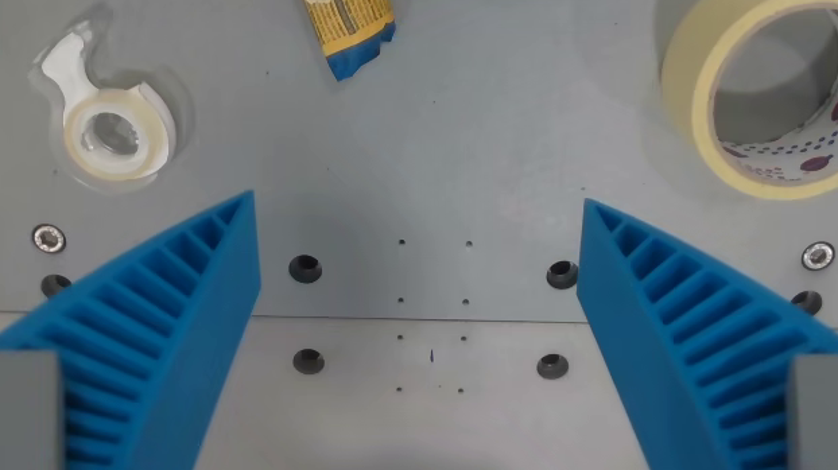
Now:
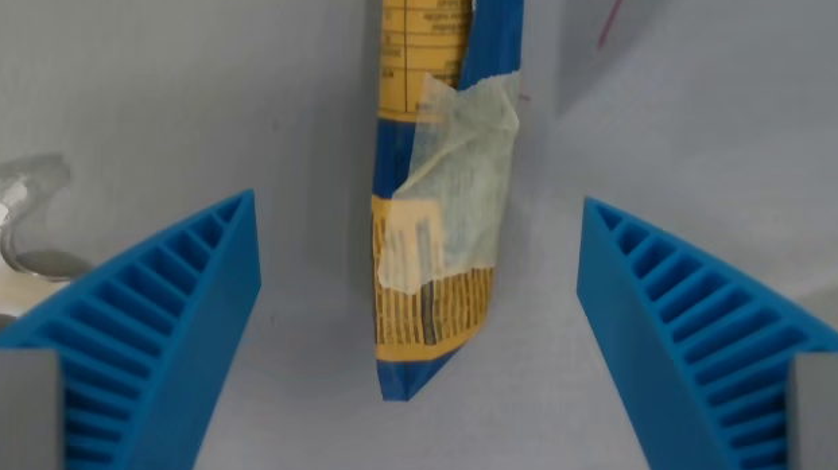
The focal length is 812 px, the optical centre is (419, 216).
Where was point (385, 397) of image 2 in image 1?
[338, 79]
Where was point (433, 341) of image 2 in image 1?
[353, 31]
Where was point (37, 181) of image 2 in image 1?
[95, 23]
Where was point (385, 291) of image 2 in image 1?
[313, 6]
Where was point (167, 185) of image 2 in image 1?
out of view
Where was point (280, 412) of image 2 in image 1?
[297, 143]
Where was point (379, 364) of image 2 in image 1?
[327, 58]
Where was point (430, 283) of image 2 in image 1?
out of view
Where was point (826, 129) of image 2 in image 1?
out of view
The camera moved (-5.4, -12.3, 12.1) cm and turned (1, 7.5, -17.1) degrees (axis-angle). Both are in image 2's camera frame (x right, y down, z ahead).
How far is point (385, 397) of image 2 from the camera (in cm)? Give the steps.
Same point in image 1: (338, 79)
Lens distortion: small
With the camera's turn undone = (338, 79) rotated by (-1, -7.5, 17.1) degrees = (274, 57)
Shift in y = 57 − 397 = -340 px
Pixels from centre = 57 − 216 = -159 px
Depth = (focal length × move down − pixels from centre × move ahead) / shift = (812 × (-12.3) − (-159) × 12.1) / (-340) = (-9987.6 − (-1923.9)) / (-340) = -8063.7 / (-340) = 23.7 cm
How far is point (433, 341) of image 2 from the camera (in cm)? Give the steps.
Same point in image 1: (353, 31)
Lens distortion: small
With the camera's turn undone = (353, 31) rotated by (-1, -7.5, 17.1) degrees = (303, 16)
Shift in y = 16 − 341 = -325 px
Pixels from centre = 16 − 216 = -200 px
Depth = (focal length × move down − pixels from centre × move ahead) / shift = (812 × (-12.3) − (-200) × 12.1) / (-325) = (-9987.6 − (-2420)) / (-325) = -7567.6 / (-325) = 23.3 cm
